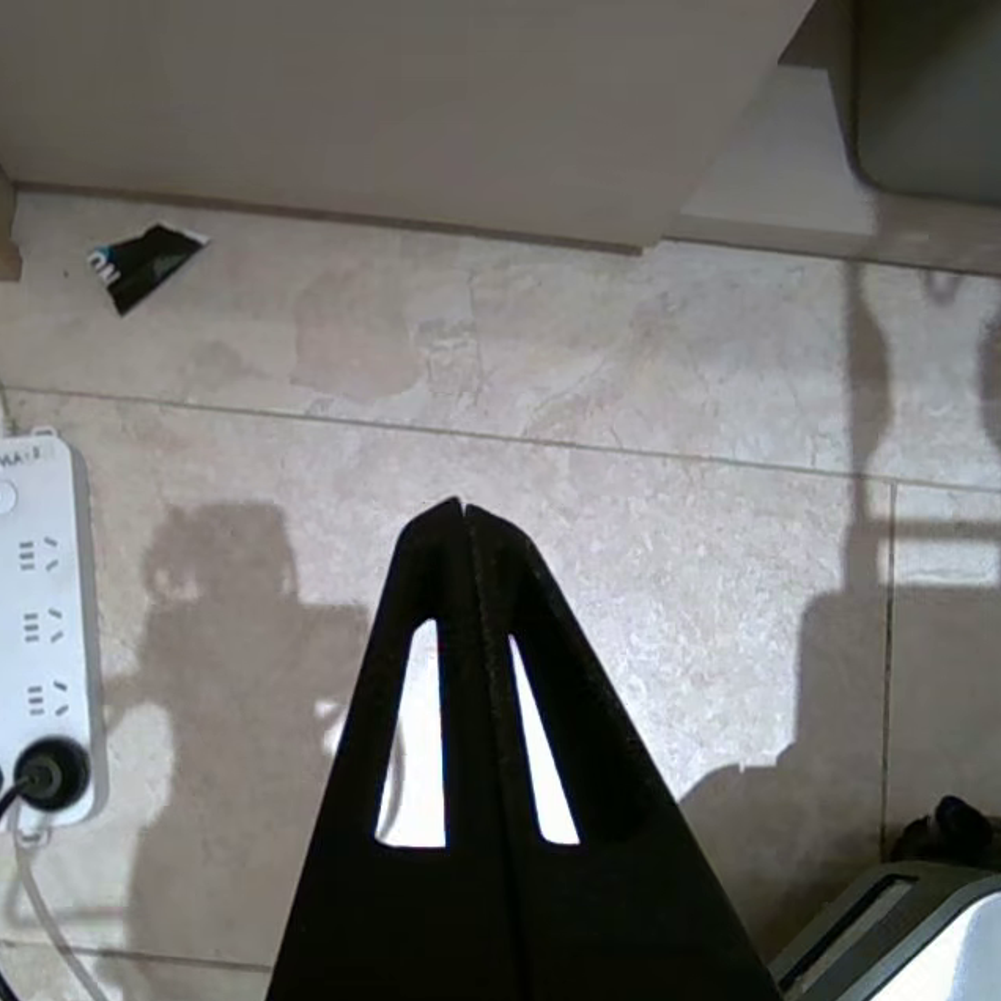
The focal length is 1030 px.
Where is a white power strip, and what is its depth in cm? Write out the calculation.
Location: (7, 485)
Edge pixels: (0, 439), (25, 831)
Span in the image = √((25 − 0)² + (831 − 439)²) = 393 px
True span ≈ 22.3 cm
Distance from the camera = focal length × true span / span in the image = 1030 × 22.3 / 393 = 58.4 cm
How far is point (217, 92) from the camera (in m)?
0.51
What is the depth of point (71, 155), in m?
0.58
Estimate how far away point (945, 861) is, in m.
0.41
